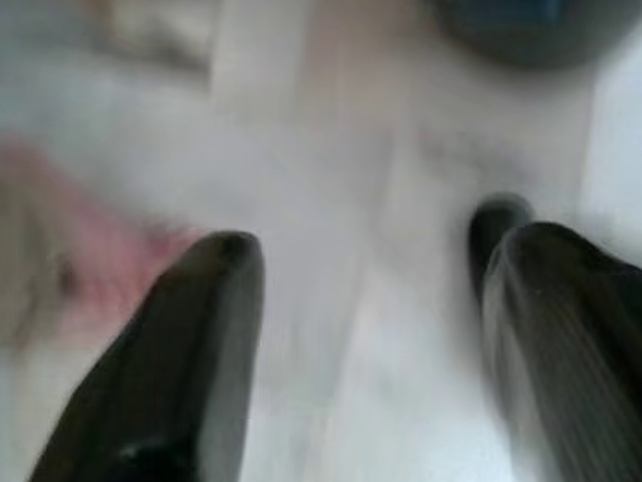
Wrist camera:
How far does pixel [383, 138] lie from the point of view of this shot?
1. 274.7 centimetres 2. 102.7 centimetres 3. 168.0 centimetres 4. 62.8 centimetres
4.

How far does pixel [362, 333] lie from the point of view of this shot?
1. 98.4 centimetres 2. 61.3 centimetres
2.

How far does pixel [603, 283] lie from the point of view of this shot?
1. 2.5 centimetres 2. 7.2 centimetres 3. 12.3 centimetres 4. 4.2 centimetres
2.

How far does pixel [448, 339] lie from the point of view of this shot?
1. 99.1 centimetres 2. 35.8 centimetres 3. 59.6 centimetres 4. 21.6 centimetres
3.

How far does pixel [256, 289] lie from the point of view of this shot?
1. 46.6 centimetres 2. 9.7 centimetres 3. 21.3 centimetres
2.

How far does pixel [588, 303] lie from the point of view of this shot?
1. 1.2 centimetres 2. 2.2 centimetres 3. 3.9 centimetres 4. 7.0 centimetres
4.

